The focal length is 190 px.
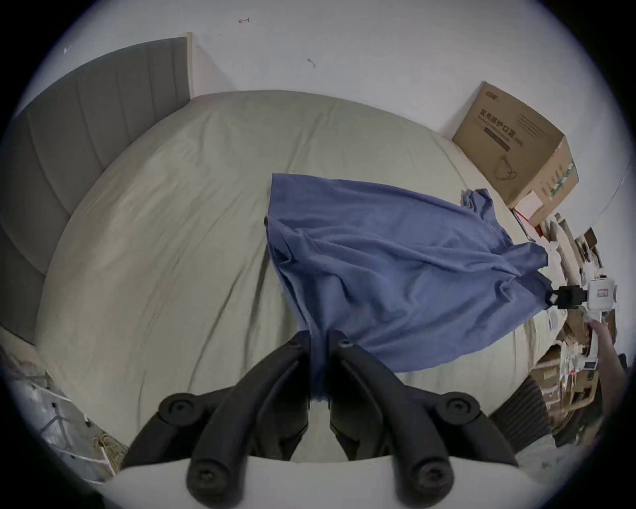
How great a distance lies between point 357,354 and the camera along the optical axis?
3.10 inches

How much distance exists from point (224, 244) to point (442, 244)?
303 mm

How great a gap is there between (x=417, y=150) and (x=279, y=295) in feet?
1.97

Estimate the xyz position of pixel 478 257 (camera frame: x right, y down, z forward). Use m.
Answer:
(0.265, 0.003, 0.238)

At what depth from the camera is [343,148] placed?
0.38m

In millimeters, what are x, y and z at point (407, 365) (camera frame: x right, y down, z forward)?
(95, 117, 164)

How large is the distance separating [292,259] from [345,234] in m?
0.07

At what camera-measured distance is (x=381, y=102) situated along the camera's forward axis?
2.382 feet

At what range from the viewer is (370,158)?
14.89 inches

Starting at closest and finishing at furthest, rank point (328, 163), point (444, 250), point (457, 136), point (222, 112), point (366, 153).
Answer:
point (444, 250) → point (328, 163) → point (366, 153) → point (222, 112) → point (457, 136)

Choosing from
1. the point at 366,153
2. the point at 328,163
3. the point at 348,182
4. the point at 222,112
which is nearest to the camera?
the point at 348,182

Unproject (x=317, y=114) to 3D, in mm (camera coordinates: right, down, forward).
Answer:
(-3, -453, 496)

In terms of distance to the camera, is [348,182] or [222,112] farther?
[222,112]

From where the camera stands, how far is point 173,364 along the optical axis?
0.424ft

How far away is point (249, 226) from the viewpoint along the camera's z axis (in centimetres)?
22.7

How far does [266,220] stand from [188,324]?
0.15 meters

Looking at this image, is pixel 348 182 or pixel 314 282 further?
pixel 348 182

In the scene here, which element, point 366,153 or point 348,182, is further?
point 366,153

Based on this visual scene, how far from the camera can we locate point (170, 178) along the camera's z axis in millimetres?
250

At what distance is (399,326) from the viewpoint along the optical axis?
0.564ft

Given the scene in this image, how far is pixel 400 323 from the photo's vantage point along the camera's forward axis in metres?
0.17

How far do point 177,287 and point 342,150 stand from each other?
39.5 cm

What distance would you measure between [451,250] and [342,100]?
85.1cm
